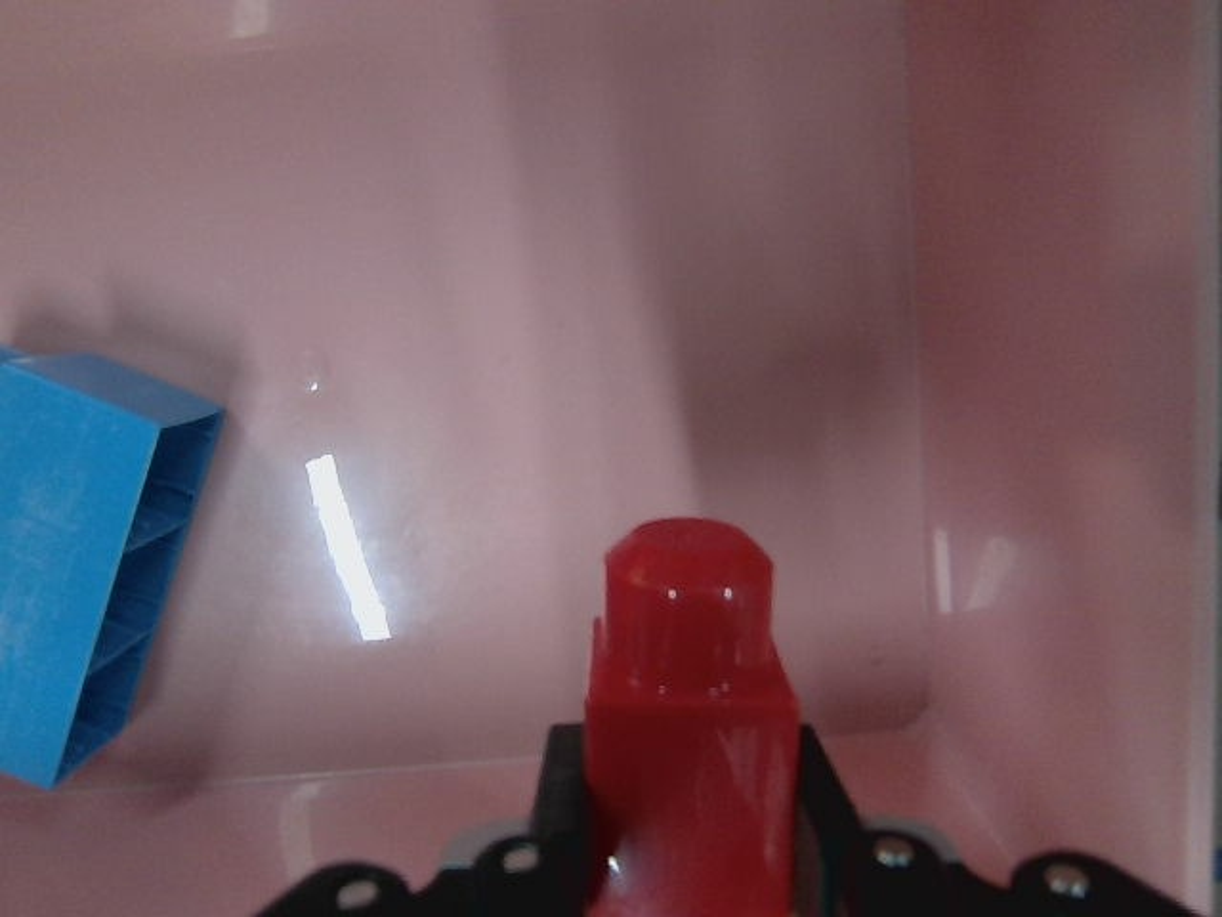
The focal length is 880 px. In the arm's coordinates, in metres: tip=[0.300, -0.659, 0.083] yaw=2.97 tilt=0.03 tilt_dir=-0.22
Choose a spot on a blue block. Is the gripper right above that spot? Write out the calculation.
Blue block: at (104, 444)
Going straight down, the gripper lands at: (682, 784)
Gap right in the picture ≈ -0.124 m
Gap up in the picture ≈ 0.061 m
Picture right, in the arm's axes = (cos(yaw), sin(yaw)) = (cos(2.97), sin(2.97)) = (-0.985, 0.171)
Picture up, in the arm's axes = (-sin(yaw), cos(yaw)) = (-0.171, -0.985)
Move = gap right × picture right + gap up × picture up = -0.124 × (-0.985, 0.171) + 0.061 × (-0.171, -0.985) = (0.112, -0.081) m
Target = tip + move = (0.300, -0.659) + (0.112, -0.081) = (0.412, -0.740) m
Length of the move = √(0.112² + (-0.081)²) = 0.138 m
Lined up (within 0.02 m)? 0.138 ≥ 0.02, so no
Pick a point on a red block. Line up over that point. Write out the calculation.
Red block: at (690, 705)
Going straight down, the gripper lands at: (682, 784)
Gap right in the picture ≈ 0.001 m
Gap up in the picture ≈ 0.025 m
Picture right, in the arm's axes = (cos(yaw), sin(yaw)) = (cos(2.97), sin(2.97)) = (-0.985, 0.171)
Picture up, in the arm's axes = (-sin(yaw), cos(yaw)) = (-0.171, -0.985)
Move = gap right × picture right + gap up × picture up = 0.001 × (-0.985, 0.171) + 0.025 × (-0.171, -0.985) = (-0.005, -0.024) m
Target = tip + move = (0.300, -0.659) + (-0.005, -0.024) = (0.295, -0.683) m
Length of the move = √((-0.005)² + (-0.024)²) = 0.025 m
Lined up before moving (within 0.02 m)? 0.025 ≥ 0.02, so no
